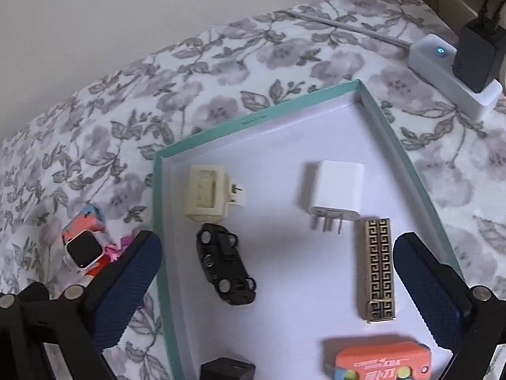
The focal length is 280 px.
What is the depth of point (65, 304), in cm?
5.4
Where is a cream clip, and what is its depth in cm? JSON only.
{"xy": [207, 194], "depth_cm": 24.5}
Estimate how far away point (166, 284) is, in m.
0.214
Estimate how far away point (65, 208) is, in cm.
32.2
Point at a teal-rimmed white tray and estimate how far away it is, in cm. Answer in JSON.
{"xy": [398, 144], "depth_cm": 22.5}
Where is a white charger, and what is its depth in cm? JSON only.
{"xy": [336, 192], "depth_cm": 21.5}
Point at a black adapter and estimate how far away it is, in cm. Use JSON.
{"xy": [479, 55], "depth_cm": 19.6}
